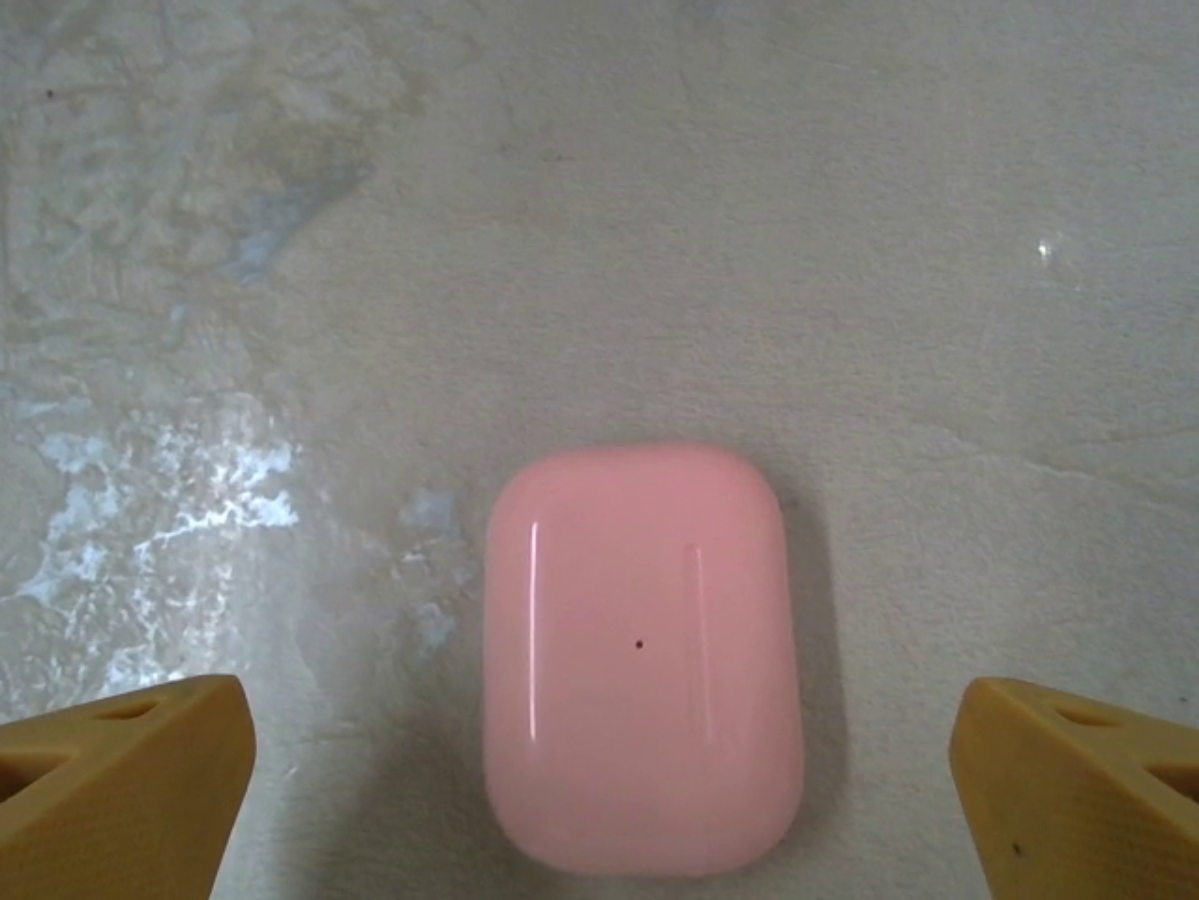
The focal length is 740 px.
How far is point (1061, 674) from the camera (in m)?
0.116
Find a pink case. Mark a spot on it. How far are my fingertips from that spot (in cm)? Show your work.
Where the fingertips would meet: pixel (600, 711), depth ≈ 9.4 cm
Pink case: pixel (643, 741), depth ≈ 9.6 cm
Forward = object depth − fingertip depth = 9.6 − 9.4 = 0.2 cm
Right of the fingertips ≈ 0.6 cm
Down from the fingertips ≈ 0.5 cm
Straight-line distance = √(forward² + right² + down²) = √(0.2² + 0.6² + 0.5²) = 0.8 cm
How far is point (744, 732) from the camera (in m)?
0.096
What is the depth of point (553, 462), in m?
0.113
